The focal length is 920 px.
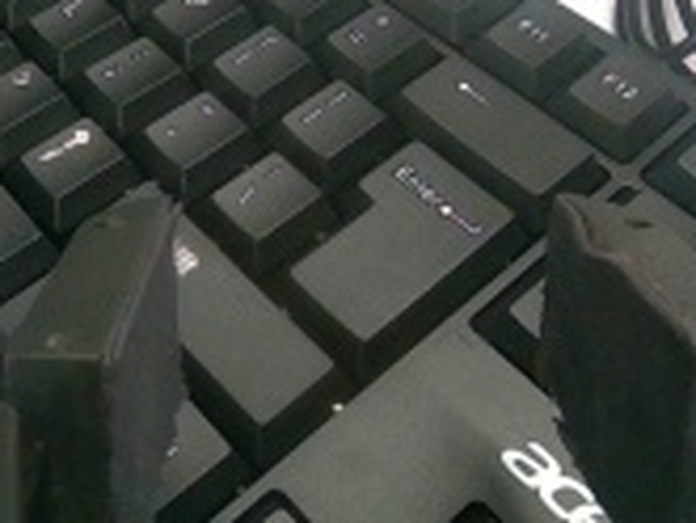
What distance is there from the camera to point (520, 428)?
13.1cm

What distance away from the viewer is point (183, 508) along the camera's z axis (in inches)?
4.77

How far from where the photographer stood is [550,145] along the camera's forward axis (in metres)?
0.153

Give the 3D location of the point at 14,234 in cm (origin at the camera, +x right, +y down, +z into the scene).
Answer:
(-5.3, -0.4, 14.3)

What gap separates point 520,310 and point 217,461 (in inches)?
1.93

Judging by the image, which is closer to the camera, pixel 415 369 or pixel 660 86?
pixel 415 369

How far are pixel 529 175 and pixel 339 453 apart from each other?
0.055 m

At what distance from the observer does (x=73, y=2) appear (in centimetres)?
17.1

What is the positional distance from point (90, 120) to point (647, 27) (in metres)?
0.121

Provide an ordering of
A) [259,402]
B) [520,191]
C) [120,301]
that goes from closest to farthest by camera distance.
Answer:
[120,301]
[259,402]
[520,191]

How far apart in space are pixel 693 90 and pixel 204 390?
0.101 metres

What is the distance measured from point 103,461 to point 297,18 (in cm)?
11.5

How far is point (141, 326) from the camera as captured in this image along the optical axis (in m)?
0.079

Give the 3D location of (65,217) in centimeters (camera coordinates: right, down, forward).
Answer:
(-4.6, -0.7, 14.6)

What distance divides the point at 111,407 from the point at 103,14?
0.118 metres

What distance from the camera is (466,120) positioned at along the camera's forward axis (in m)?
0.156

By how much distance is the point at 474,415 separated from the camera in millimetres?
131

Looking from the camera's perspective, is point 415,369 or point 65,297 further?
point 415,369

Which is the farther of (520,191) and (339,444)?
(520,191)

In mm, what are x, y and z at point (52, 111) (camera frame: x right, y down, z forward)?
(-52, -26, 158)

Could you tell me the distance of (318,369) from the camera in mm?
131

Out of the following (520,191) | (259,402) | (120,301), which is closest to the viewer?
(120,301)

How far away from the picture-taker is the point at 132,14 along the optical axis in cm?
17.4
